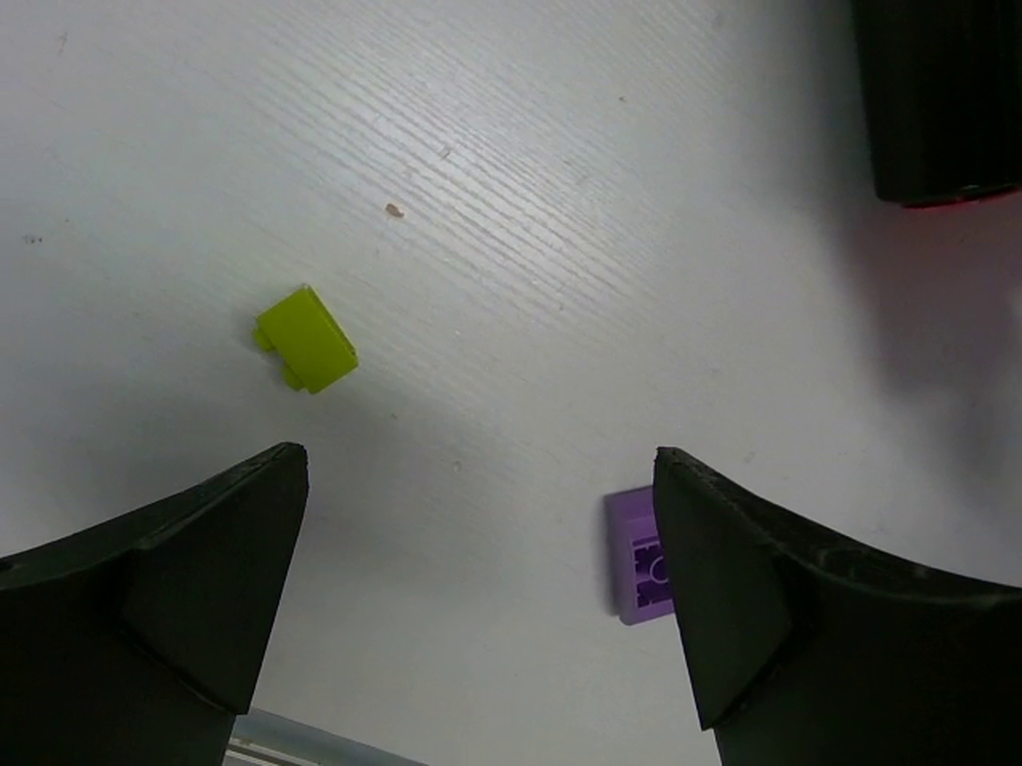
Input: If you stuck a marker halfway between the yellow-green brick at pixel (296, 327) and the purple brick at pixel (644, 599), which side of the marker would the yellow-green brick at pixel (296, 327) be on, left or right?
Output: left
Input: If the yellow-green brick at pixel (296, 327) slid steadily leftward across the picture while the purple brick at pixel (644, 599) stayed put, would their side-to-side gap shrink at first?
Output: no
